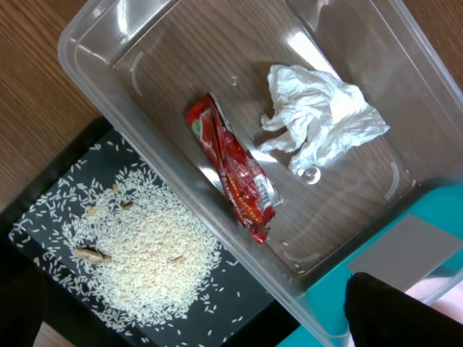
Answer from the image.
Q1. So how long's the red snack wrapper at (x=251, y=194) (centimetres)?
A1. approximately 12.8 cm

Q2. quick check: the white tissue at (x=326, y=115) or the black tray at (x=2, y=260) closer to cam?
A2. the white tissue

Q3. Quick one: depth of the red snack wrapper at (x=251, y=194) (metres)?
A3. approximately 0.283 m

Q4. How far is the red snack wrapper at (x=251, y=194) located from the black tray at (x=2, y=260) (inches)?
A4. approximately 9.5 in

